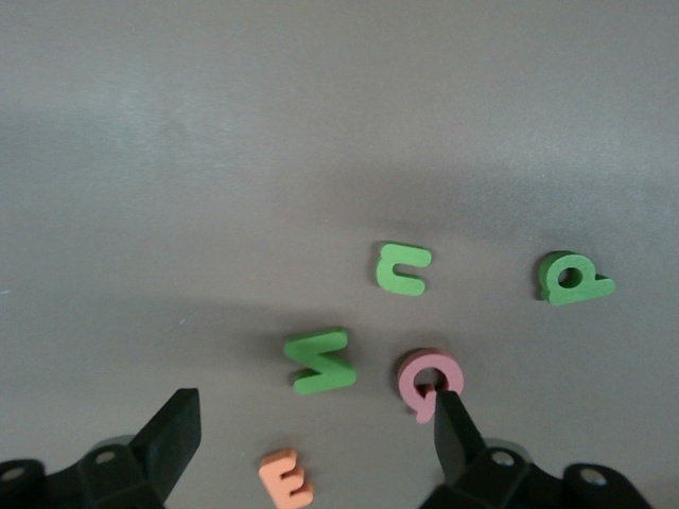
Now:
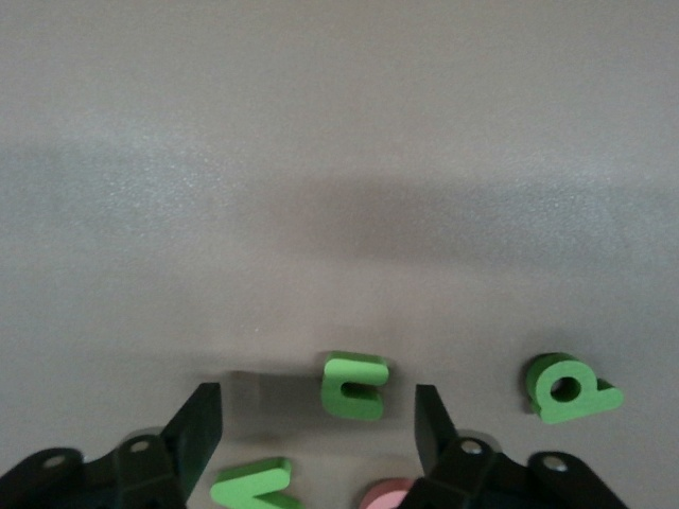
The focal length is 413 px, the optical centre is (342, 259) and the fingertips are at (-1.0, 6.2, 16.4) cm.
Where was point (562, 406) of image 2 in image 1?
[566, 291]
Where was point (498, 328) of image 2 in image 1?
[519, 228]
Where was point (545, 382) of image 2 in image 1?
[554, 271]
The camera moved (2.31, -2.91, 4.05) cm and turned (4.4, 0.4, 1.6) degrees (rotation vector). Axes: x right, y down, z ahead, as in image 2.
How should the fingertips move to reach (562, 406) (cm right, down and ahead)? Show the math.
Same point in image 1: (566, 291)
Lens distortion: small
Without the rotation = (566, 291) rotated by (-4.4, -0.4, -1.6) degrees = (565, 317)
Disparity in y = 317 − 406 = -89 px
Pixels from centre = 317 − 259 = 58 px
Depth = (focal length × move down − pixels from centre × move ahead) ÷ disparity = (413 × (-2.91) − 58 × 4.05) ÷ (-89) = (-1201.83 − 234.9) ÷ (-89) = -1436.73 ÷ (-89) = 16.1 cm
Right of the camera ≈ 8.6 cm
Down from the camera ≈ 5.9 cm
Offset = (right, down, depth) − fingertips = (8.6, 5.9, 16.1) − (-1.0, 6.2, 16.4) = (9.6, -0.3, -0.3) cm
If I closed now, would that point be between the fingertips? no
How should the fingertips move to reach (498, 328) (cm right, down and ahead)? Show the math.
Same point in image 1: (519, 228)
Lens distortion: small
Without the rotation = (519, 228) rotated by (-4.4, -0.4, -1.6) degrees = (515, 255)
Disparity in y = 255 − 328 = -73 px
Pixels from centre = 255 − 259 = -4 px
Depth = (focal length × move down − pixels from centre × move ahead) ÷ disparity = (413 × (-2.91) − (-4) × 4.05) ÷ (-73) = (-1201.83 − (-16.2)) ÷ (-73) = -1185.63 ÷ (-73) = 16.2 cm
Right of the camera = (x − centre x) × depth ÷ focal length = (498 − 342) × 16.2 ÷ 413 = 6.1 cm
Down from the camera = (y − centre y) × depth ÷ focal length = (328 − 259) × 16.2 ÷ 413 = 2.7 cm
Offset = (right, down, depth) − fingertips = (6.1, 2.7, 16.2) − (-1.0, 6.2, 16.4) = (7.1, -3.5, -0.2) cm
If I closed now, would that point be between the fingertips? no
